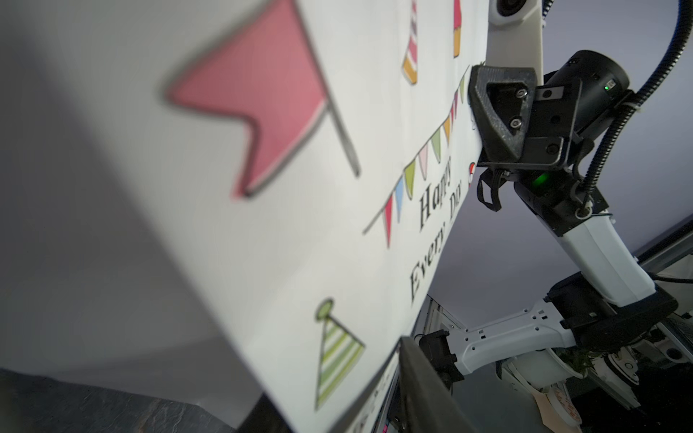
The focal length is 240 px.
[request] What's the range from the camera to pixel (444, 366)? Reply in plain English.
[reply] The image puts pixel (444, 366) at a depth of 44.0 cm.
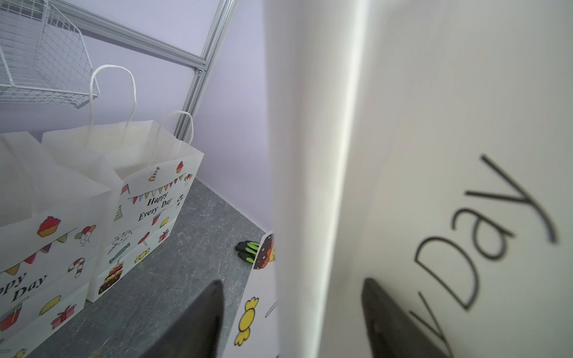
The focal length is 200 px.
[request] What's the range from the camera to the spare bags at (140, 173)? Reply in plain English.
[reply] The image puts the spare bags at (140, 173) at a depth of 33.6 cm.
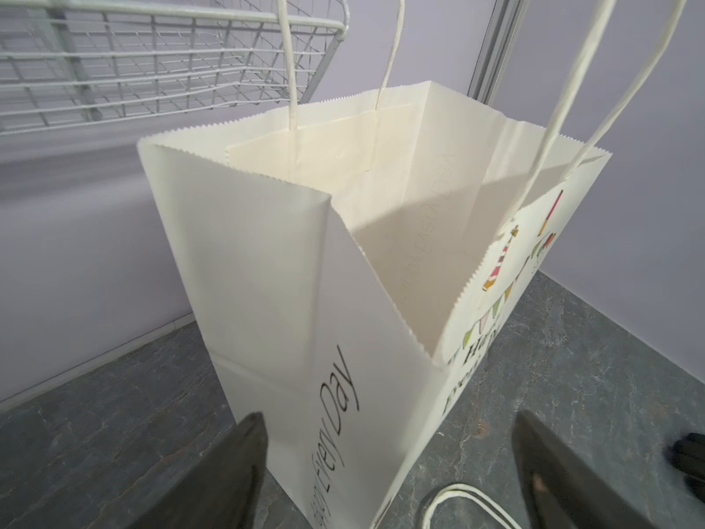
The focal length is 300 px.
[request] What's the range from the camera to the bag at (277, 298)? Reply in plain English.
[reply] The image puts the bag at (277, 298) at a depth of 12.8 cm.
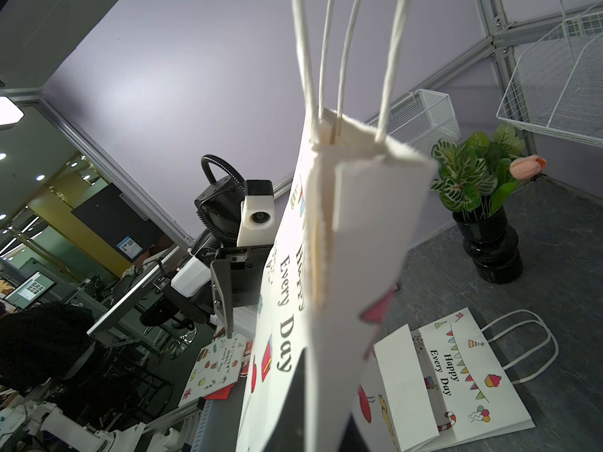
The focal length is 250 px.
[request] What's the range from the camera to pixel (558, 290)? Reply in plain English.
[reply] The image puts pixel (558, 290) at a depth of 47.7 cm.
